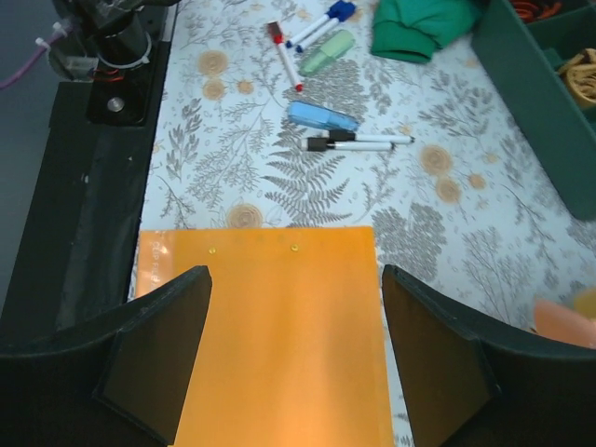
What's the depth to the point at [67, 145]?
About 16.6 in.
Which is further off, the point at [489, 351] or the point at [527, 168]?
The point at [527, 168].
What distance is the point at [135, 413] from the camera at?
About 3.3 in.
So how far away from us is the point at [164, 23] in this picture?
About 18.8 in.
